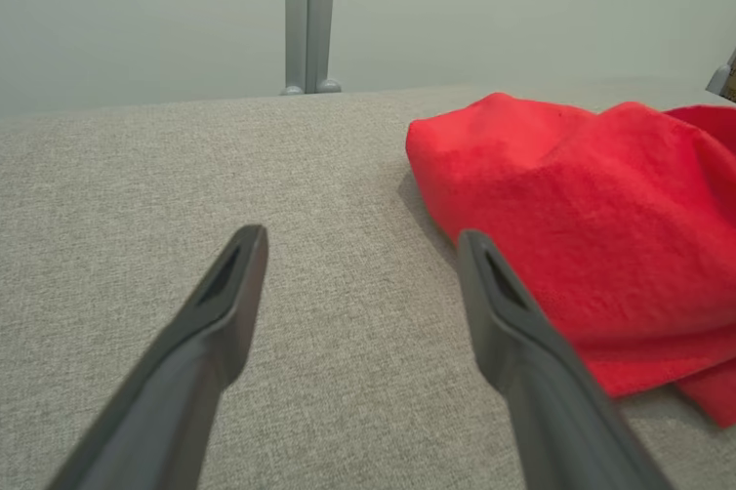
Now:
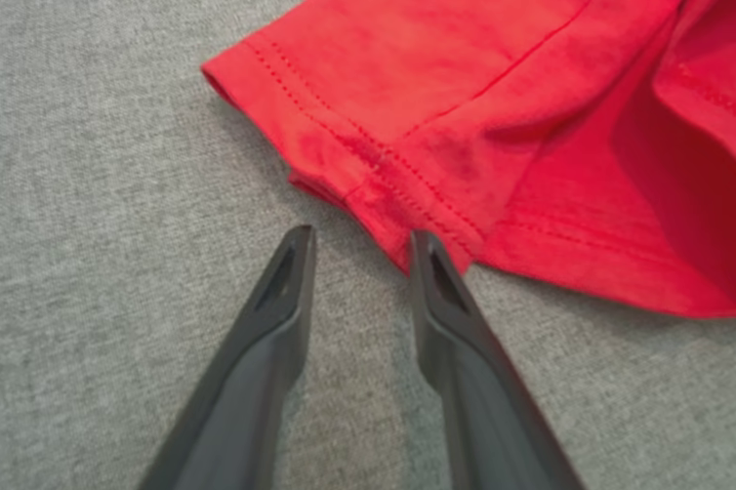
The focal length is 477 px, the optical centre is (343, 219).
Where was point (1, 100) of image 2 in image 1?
[83, 398]
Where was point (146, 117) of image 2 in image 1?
hidden
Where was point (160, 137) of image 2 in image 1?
hidden
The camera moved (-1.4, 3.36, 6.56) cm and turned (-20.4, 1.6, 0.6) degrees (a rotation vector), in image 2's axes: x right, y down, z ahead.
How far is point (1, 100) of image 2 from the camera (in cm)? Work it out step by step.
Match in image 1: (83, 398)
Lens distortion: small
Corrected for the turn = (83, 398) rotated by (20.4, -1.6, -0.6) degrees = (84, 224)
Parallax in y = 224 − 100 = 124 px
Pixels from centre = 224 − 219 = 5 px
Depth = (focal length × move down − pixels from centre × move ahead) ÷ parallax = (477 × 3.36 − 5 × 6.56) ÷ 124 = (1602.72 − 32.8) ÷ 124 = 1569.92 ÷ 124 = 12.7 cm
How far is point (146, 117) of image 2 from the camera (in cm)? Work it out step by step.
Match in image 1: hidden, so can't triangulate
Depth ≈ 12.3 cm
